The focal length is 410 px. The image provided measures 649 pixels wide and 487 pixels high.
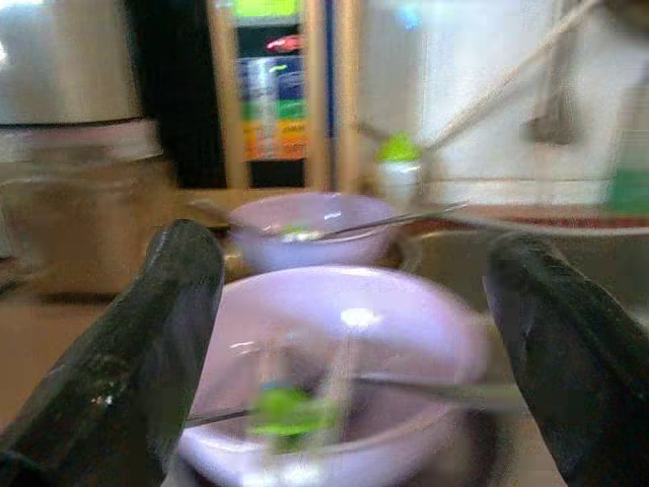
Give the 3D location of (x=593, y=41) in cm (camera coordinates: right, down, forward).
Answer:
(35.6, -27.0, 53.6)

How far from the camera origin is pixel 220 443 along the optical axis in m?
0.135

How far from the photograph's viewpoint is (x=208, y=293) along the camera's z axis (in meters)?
0.086

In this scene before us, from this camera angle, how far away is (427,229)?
53.0 cm

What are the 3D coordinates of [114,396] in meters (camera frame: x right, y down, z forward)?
(-0.029, 0.021, 0.055)

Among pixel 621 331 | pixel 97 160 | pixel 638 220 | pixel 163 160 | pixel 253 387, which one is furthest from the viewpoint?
pixel 638 220

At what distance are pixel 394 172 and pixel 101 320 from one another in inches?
18.12

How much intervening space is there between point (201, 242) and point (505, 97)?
584 millimetres

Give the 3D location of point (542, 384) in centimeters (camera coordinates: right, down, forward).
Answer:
(4.0, 2.6, 7.5)

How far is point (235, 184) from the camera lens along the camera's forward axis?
1.479 feet

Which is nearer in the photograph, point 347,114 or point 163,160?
point 163,160

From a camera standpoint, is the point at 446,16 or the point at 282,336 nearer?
the point at 282,336

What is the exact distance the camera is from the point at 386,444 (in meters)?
0.131

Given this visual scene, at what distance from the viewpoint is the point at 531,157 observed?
23.23 inches

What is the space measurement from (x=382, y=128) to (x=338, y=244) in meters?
0.327

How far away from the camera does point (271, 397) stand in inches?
5.68

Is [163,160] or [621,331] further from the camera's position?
[163,160]

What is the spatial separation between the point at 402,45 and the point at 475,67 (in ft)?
0.345

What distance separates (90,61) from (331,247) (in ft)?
0.754

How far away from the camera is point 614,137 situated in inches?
22.65

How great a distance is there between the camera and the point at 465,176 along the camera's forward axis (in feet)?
1.981

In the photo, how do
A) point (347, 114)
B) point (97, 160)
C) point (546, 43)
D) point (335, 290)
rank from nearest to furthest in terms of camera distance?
point (335, 290)
point (97, 160)
point (347, 114)
point (546, 43)

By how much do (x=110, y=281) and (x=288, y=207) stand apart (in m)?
0.178
